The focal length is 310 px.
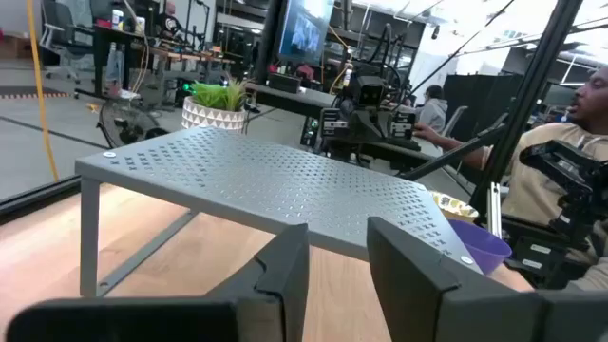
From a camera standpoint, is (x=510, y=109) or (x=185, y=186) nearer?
(x=185, y=186)

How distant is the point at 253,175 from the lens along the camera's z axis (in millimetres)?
284

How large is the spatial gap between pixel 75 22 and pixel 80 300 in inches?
189.24

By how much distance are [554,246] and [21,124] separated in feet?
11.934

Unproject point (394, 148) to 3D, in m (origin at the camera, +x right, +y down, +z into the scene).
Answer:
(0.308, -0.089, 1.075)

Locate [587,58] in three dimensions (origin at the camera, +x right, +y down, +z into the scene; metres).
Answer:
(3.453, -1.421, 3.743)

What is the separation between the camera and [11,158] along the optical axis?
2079 mm

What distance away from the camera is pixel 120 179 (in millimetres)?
228

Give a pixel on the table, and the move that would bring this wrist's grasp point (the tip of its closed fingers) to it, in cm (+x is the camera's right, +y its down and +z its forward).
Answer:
(218, 256), offset (-11.9, 8.4, 27.2)

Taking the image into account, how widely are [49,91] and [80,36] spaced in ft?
2.617

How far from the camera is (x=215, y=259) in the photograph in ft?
1.234

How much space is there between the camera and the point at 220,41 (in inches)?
164.98

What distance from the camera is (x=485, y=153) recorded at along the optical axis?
30.26 inches

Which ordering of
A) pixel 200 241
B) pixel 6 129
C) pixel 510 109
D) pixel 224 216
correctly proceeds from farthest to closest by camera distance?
1. pixel 6 129
2. pixel 510 109
3. pixel 200 241
4. pixel 224 216

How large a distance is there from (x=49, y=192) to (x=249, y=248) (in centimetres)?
27.5

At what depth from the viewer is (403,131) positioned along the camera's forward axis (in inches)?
23.81

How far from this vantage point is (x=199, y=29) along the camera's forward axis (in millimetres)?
4000

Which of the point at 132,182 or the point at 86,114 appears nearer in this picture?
the point at 132,182
